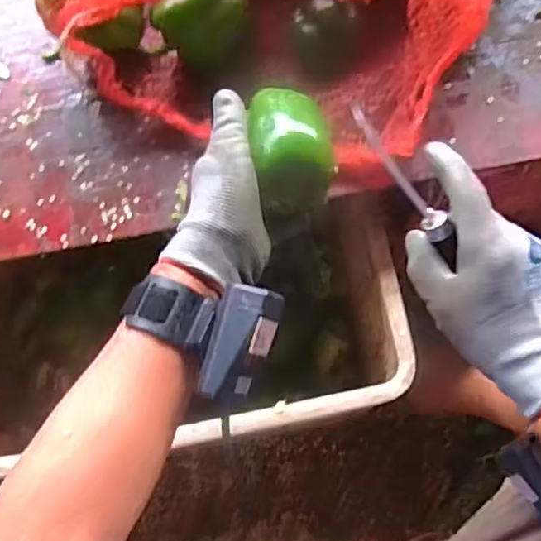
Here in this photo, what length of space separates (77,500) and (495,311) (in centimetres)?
26.7

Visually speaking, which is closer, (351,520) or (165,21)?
(165,21)

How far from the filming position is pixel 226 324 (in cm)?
36.2

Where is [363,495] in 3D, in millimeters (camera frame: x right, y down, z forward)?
(121, 294, 772)

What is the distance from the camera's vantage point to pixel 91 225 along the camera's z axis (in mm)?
568

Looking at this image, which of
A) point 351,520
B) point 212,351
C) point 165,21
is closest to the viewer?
point 212,351

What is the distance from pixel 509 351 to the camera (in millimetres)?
380

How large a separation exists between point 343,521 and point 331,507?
0.079ft

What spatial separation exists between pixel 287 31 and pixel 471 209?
31.4cm

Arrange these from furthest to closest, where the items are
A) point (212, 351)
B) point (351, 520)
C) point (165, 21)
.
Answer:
point (351, 520)
point (165, 21)
point (212, 351)

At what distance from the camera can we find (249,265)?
0.405m

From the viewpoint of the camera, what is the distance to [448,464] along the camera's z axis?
76.9 centimetres

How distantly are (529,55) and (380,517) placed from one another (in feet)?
1.829

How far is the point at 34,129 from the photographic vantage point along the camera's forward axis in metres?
0.604

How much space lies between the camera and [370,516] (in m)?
0.761

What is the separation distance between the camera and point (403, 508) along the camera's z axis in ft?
2.535

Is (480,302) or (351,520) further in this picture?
(351,520)

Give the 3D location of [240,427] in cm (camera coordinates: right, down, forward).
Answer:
(-2.8, 14.9, 56.4)

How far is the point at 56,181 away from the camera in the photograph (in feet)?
1.920

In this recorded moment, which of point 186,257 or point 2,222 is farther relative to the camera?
point 2,222

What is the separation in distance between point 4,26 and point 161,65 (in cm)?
17.0

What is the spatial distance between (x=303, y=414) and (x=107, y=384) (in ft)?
0.866

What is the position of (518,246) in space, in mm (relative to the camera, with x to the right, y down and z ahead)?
(150, -13, 370)
